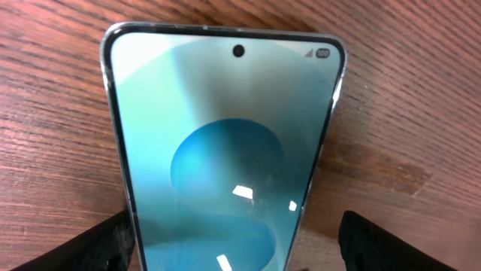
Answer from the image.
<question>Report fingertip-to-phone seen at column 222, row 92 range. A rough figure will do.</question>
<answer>5 cm.</answer>
